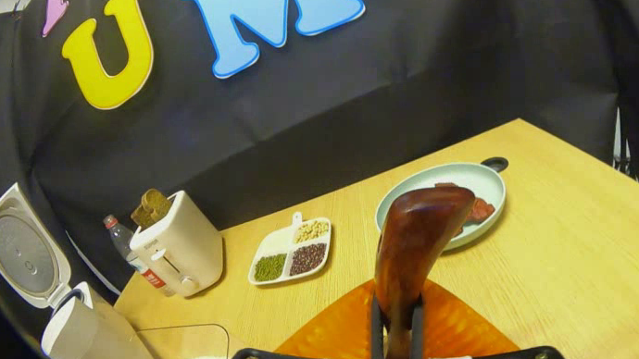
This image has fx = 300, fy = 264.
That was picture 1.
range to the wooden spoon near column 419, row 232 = 3 inches
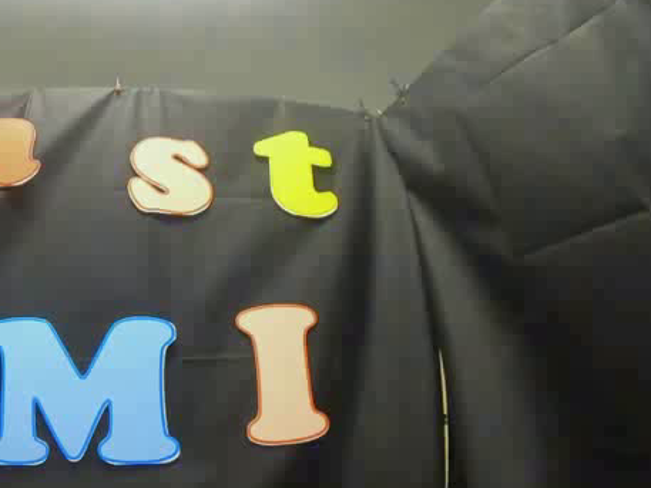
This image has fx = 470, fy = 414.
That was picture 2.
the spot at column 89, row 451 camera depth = 24 inches
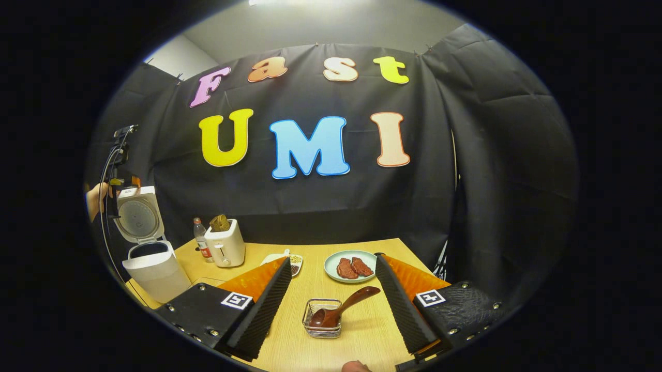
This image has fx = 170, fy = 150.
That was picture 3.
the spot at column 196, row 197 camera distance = 27 inches
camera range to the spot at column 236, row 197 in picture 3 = 27 inches
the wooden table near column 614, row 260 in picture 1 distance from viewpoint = 7 inches
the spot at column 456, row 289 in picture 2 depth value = 38 inches
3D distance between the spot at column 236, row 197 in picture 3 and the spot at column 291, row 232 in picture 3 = 13 inches
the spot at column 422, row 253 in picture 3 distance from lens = 28 inches
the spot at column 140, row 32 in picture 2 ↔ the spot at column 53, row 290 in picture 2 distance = 68 inches
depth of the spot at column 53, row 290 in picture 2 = 28 inches
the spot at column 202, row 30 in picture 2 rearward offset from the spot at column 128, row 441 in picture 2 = 50 inches
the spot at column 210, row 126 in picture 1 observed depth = 24 inches
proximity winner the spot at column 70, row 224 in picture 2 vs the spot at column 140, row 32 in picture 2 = The spot at column 70, row 224 in picture 2
